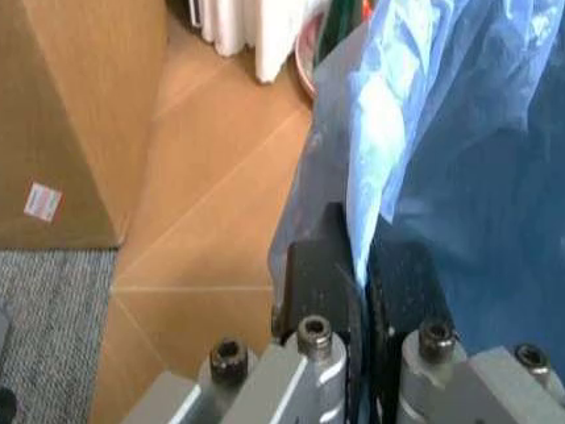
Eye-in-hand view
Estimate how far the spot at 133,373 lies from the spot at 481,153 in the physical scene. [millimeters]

about 410 mm

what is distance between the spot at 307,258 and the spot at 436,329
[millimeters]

about 34 mm

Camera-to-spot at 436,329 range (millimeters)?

about 86 mm

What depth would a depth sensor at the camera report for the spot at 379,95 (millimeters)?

about 113 mm

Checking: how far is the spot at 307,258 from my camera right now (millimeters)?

about 106 mm

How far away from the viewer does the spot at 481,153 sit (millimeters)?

about 194 mm

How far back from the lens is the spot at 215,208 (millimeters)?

about 582 mm

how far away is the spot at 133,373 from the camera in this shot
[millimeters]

about 476 mm

